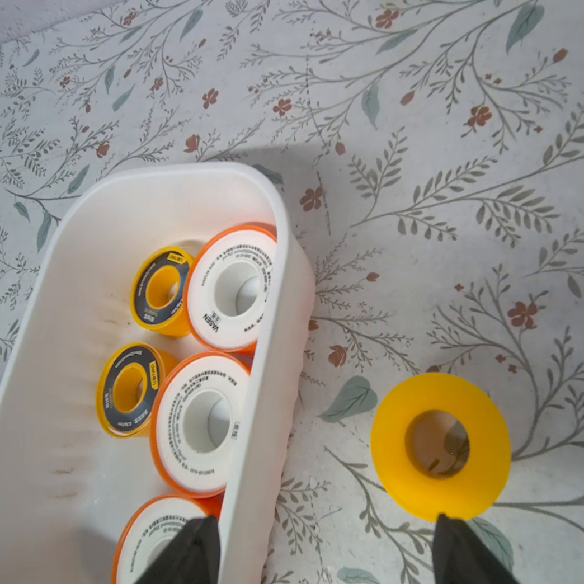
Question: Given the gripper's current pointing direction, how far ahead of the fingertips is the plain yellow spool at column 461, row 495, in cm?
Answer: 4.8 centimetres along the approach axis.

Question: The plain yellow spool at column 461, row 495 - right of the hand or not?
Answer: Yes.

